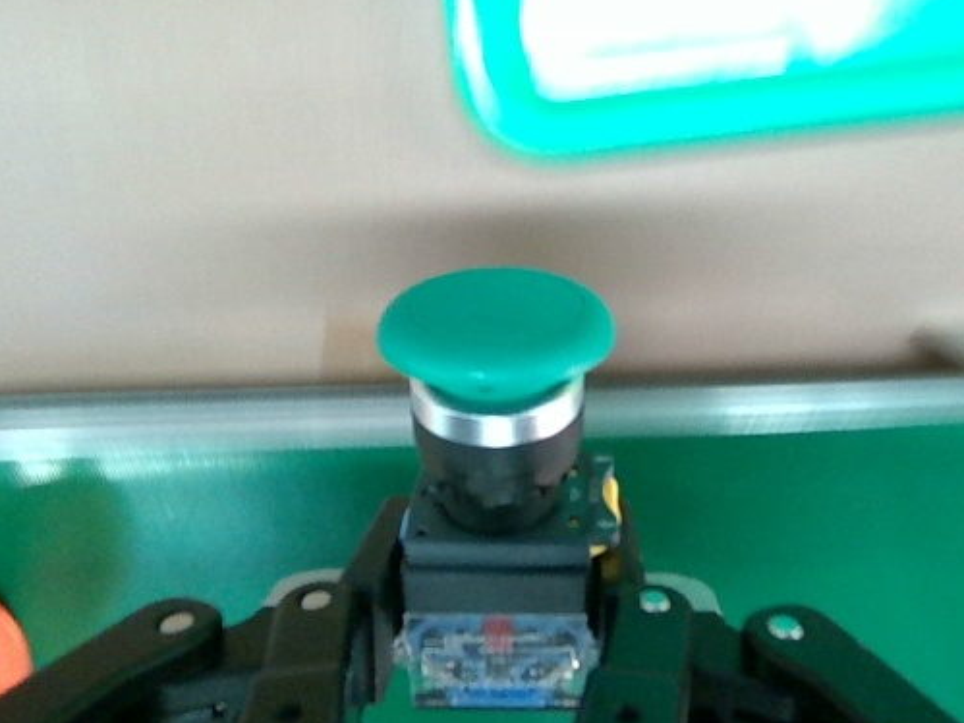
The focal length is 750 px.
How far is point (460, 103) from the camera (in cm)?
24.4
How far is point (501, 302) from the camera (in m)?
0.131
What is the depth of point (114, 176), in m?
0.254
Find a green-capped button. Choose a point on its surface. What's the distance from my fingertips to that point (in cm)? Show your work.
Where the fingertips would meet: pixel (510, 544), depth ≈ 16.4 cm
Green-capped button: pixel (491, 337), depth ≈ 12.0 cm
Forward = object depth − fingertip depth = 12.0 − 16.4 = -4.4 cm
Right of the fingertips ≈ 0.0 cm
Down from the fingertips ≈ -4.9 cm
Distance = √(forward² + right² + down²) = √((-4.4)² + 0.0² + (-4.9)²) = 6.6 cm
